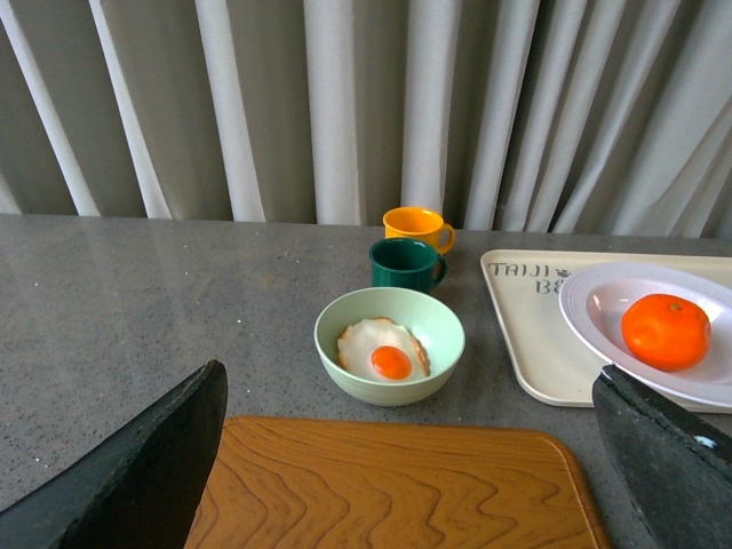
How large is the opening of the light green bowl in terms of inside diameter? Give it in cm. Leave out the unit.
12.3

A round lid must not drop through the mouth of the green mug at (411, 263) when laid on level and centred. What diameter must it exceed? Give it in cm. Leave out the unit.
6.6

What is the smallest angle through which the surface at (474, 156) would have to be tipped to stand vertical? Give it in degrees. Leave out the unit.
3

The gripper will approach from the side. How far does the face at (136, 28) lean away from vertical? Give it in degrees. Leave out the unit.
4

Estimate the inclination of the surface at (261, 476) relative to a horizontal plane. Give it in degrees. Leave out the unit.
0

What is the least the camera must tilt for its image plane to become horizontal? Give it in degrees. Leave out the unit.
59

